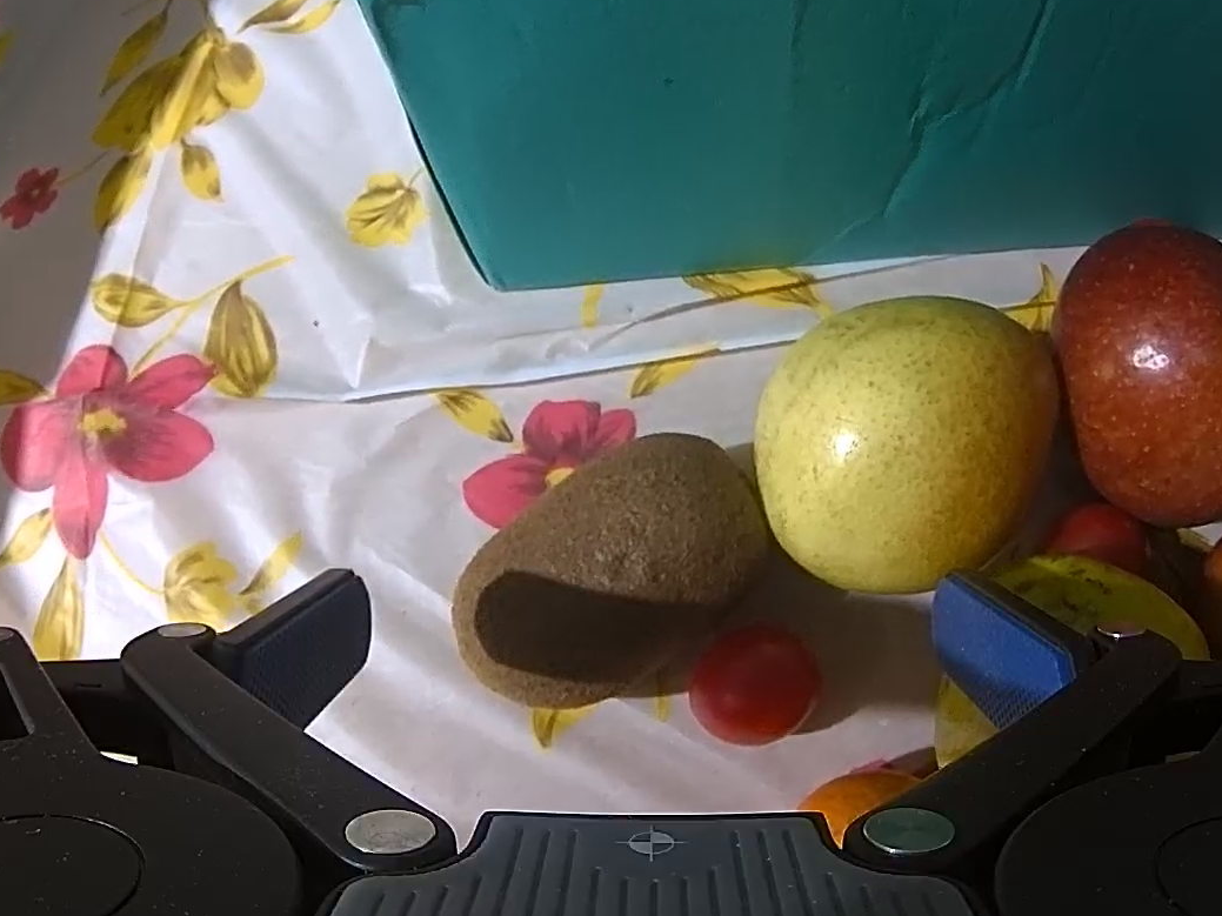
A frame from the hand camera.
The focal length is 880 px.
**Question:** What is the maximum extent of the kiwi at (616, 563)? Use cm. Use a full sentence.
**Answer:** The physical length of the kiwi at (616, 563) comes to roughly 6.8 cm.

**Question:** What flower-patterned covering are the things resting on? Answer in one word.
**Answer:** Tablecloth

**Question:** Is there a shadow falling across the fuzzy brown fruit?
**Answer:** Yes, there is.

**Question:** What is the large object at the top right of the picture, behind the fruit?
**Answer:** It is a teal box.

